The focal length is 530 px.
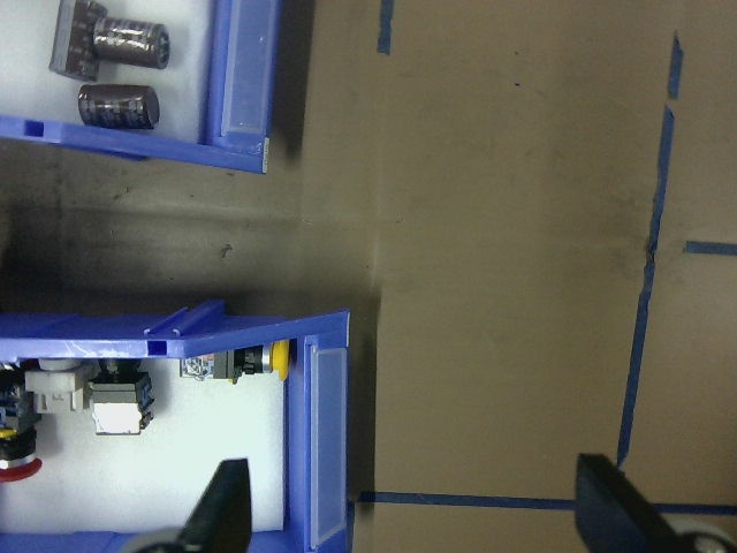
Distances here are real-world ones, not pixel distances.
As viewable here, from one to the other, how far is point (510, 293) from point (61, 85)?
0.38 metres

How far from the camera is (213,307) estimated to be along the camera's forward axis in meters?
0.42

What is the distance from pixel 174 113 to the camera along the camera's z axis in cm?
39.7

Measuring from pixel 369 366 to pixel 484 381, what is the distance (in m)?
0.10

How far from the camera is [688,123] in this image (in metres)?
0.43

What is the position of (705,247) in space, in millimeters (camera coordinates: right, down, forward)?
(279, -24, 447)

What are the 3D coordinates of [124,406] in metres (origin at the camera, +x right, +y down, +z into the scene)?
(-0.182, 0.095, 0.389)

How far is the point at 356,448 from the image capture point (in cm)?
46.0

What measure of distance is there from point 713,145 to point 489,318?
0.23 meters

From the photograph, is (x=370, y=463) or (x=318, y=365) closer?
(x=318, y=365)

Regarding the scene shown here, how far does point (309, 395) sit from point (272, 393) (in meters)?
0.06

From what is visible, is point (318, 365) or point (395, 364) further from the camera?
point (395, 364)

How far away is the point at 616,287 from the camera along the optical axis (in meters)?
0.45

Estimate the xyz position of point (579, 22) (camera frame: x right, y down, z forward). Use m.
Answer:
(0.163, -0.200, 0.420)

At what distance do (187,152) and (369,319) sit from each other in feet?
0.63

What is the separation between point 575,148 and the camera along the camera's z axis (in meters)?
0.43

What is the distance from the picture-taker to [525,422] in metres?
0.46

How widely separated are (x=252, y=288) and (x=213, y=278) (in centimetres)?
3.3

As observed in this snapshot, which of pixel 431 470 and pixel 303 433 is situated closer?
pixel 303 433

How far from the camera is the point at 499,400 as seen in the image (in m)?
0.46

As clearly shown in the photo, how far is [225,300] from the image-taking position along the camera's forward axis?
1.439 feet
